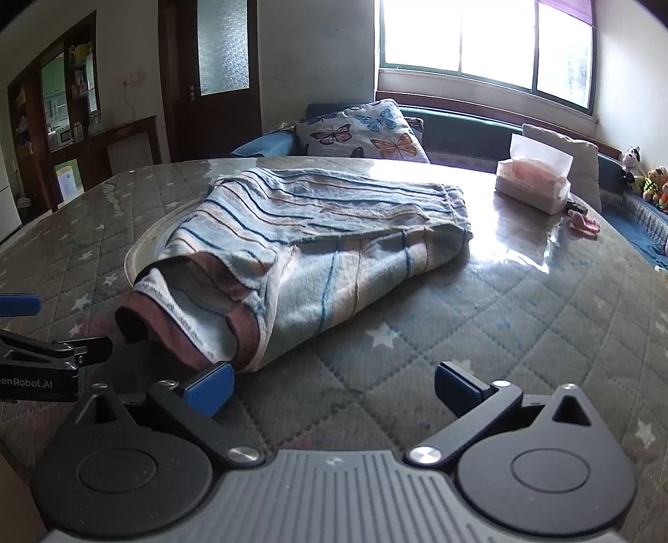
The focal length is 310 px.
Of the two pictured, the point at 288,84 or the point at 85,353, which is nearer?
the point at 85,353

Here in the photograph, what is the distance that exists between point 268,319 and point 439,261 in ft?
0.555

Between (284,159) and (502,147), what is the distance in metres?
1.630

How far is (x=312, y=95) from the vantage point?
1.740 meters

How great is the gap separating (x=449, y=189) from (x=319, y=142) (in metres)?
1.246

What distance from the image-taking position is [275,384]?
181 mm

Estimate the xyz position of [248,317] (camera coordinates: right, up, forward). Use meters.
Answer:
(-0.051, -0.015, 0.176)

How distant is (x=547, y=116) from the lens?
1896mm

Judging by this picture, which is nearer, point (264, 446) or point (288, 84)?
point (264, 446)

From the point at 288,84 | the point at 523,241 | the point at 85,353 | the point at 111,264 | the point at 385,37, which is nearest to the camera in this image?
the point at 85,353

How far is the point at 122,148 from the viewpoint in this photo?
2.095 meters

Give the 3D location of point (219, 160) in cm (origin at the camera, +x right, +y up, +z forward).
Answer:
(-27.2, 30.8, 64.7)

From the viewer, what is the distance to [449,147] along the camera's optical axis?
1.658 metres

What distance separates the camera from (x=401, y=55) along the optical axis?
201.7 cm

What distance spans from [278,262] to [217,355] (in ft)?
0.320

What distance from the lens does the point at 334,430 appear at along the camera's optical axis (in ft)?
0.511

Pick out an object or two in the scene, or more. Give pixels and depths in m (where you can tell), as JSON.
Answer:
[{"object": "garment", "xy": [317, 233]}, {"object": "tissue box", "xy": [534, 183], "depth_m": 0.412}, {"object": "butterfly pillow", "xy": [358, 131], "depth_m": 1.467}]

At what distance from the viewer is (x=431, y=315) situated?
0.748 feet
